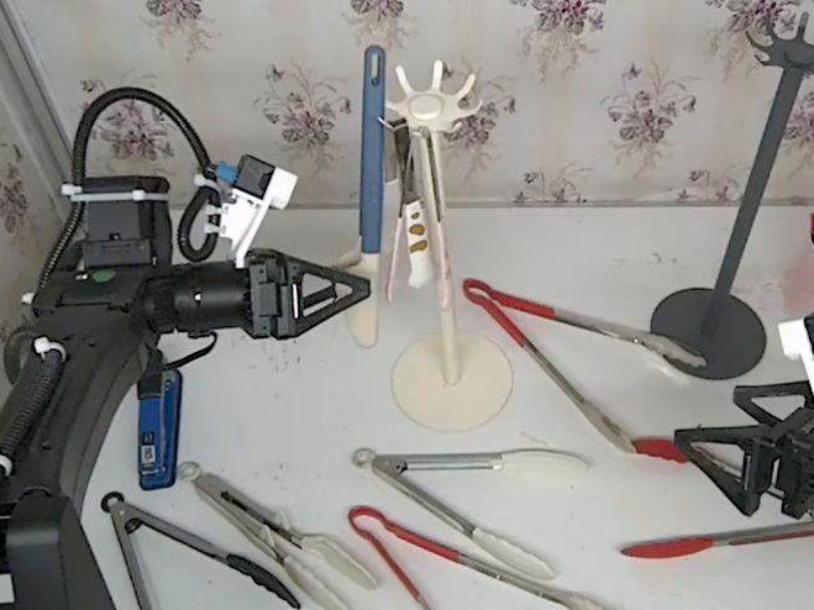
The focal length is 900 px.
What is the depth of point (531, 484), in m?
0.97
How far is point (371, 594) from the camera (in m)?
0.88
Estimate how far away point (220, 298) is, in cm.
72.2
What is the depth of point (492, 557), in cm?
91.2
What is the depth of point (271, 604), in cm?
88.8
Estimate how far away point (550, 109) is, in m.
1.16
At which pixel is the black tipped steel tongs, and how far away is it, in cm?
(130, 513), 92.7 cm
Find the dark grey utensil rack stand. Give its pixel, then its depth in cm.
(710, 332), 108.5 cm
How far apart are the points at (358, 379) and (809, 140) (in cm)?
67.8
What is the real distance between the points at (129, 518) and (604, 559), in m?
0.49
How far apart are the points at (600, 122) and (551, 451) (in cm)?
45.0
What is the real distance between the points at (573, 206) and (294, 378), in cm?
45.6
